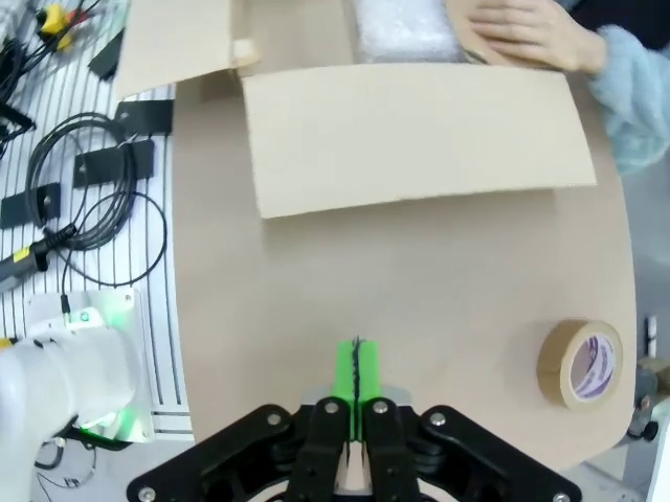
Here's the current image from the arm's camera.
Point (159, 297) sits 20.0 inches from the camera.
Point (233, 335) is at a depth of 14.6 inches.
Of point (168, 172) and point (223, 326), the camera is farther from point (168, 172).
Of point (440, 73) and point (65, 122), the camera is closer to point (440, 73).
The camera is separated from point (43, 142) by 18.8 inches.
